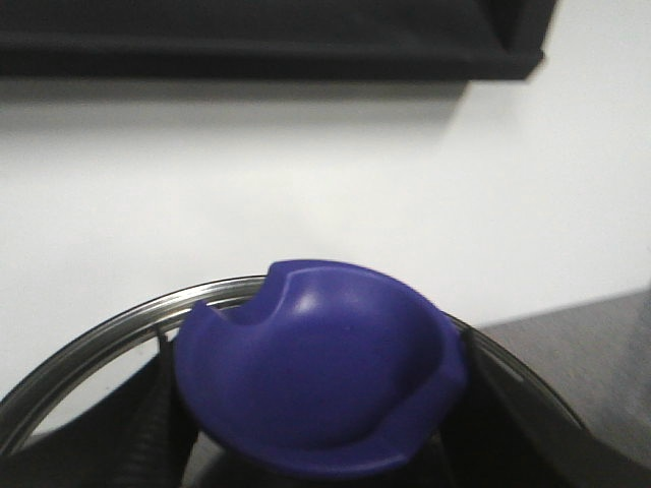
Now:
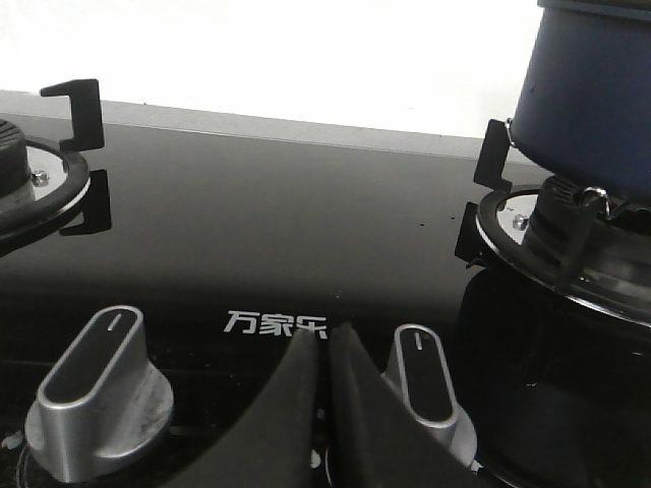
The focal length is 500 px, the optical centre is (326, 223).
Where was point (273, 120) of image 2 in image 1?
out of view
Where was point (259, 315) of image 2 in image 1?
out of view
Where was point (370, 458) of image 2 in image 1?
on the gripper
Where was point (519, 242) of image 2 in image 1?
out of view
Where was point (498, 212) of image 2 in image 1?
out of view
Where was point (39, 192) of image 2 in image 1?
out of view
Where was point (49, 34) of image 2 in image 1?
out of view
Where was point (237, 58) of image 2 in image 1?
out of view
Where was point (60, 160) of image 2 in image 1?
out of view
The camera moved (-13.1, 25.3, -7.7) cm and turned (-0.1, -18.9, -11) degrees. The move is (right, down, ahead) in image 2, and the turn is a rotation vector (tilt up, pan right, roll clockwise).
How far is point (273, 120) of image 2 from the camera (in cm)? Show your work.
In image 1: out of view, so can't triangulate
Estimated depth ≈ 54.6 cm
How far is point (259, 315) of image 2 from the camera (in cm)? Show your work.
In image 1: out of view, so can't triangulate
Estimated depth ≈ 24.3 cm
